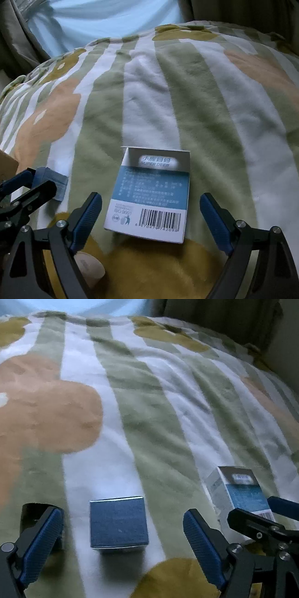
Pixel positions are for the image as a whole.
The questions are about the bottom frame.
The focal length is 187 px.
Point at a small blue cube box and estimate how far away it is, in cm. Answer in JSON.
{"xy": [119, 523], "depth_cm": 12.3}
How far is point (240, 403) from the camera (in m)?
0.247
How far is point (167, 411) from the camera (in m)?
0.233
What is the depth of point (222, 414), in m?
0.241
